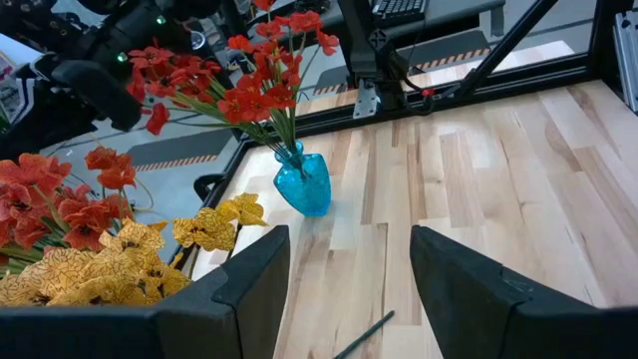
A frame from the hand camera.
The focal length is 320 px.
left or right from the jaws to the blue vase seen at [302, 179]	left
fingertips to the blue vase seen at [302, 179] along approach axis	37.5 centimeters
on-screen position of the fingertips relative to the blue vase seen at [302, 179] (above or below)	below
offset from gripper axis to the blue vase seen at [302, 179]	4.2 centimeters left, 11.0 centimeters down
